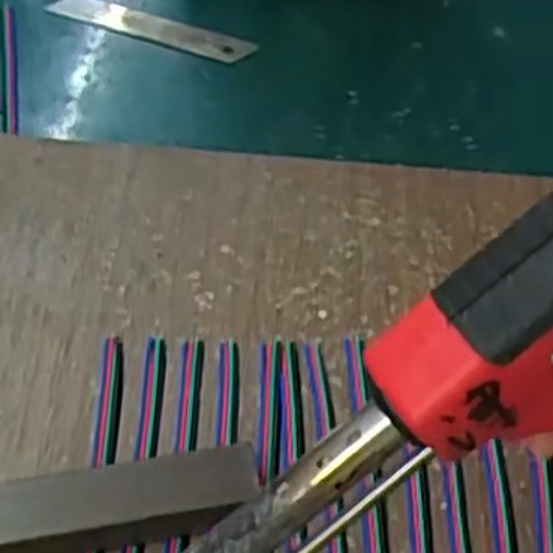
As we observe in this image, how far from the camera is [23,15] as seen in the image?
48.0 centimetres

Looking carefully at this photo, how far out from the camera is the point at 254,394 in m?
0.316

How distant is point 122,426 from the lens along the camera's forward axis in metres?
0.308

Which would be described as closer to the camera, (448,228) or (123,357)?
(123,357)

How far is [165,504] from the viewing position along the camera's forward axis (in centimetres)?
27.4

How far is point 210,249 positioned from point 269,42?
0.541ft

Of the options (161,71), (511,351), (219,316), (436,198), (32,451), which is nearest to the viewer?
(511,351)

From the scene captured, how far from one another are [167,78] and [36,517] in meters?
0.245

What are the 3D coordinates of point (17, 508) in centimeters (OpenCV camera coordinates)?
(-7.2, 6.4, 27.1)

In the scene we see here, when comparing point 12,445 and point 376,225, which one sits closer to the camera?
point 12,445

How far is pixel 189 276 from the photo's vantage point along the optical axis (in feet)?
1.127

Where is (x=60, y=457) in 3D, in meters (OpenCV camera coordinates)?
(-0.066, 0.055, 0.300)

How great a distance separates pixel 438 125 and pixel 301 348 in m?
0.170

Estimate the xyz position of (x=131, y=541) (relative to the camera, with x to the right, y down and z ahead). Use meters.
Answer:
(-0.042, 0.076, 0.280)

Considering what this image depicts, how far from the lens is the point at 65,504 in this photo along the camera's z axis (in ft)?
0.893

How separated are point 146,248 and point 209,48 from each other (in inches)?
6.20

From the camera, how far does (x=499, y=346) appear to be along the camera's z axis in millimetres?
206

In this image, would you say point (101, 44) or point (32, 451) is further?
point (101, 44)

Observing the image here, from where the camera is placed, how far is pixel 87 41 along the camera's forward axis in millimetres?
471

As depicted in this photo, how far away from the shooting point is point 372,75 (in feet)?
1.538

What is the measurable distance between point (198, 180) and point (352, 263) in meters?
0.066

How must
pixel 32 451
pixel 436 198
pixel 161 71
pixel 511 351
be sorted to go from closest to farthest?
pixel 511 351 → pixel 32 451 → pixel 436 198 → pixel 161 71

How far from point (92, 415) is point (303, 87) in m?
0.210
